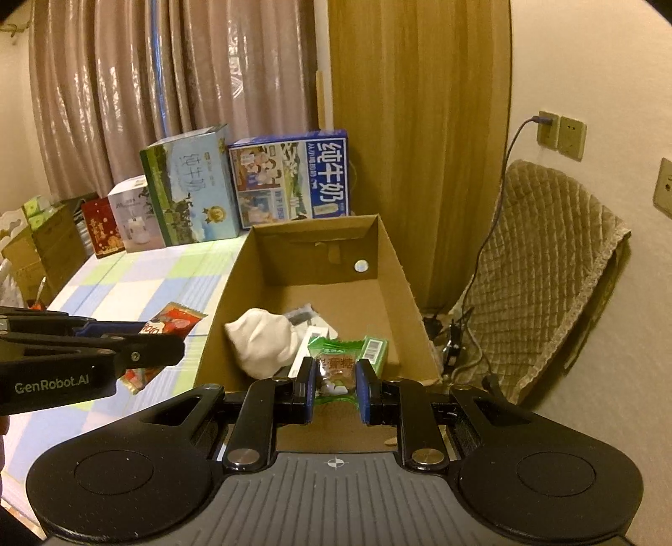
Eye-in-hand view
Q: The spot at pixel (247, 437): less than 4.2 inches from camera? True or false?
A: true
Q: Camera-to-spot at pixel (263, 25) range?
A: 43.1 inches
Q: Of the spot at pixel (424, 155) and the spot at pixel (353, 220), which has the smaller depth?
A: the spot at pixel (353, 220)
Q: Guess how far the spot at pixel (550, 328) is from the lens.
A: 21.7 inches
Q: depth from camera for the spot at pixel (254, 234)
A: 20.0 inches
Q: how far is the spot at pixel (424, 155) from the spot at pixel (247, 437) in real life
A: 33.5 inches
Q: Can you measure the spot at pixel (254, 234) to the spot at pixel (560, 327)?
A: 24.3 inches
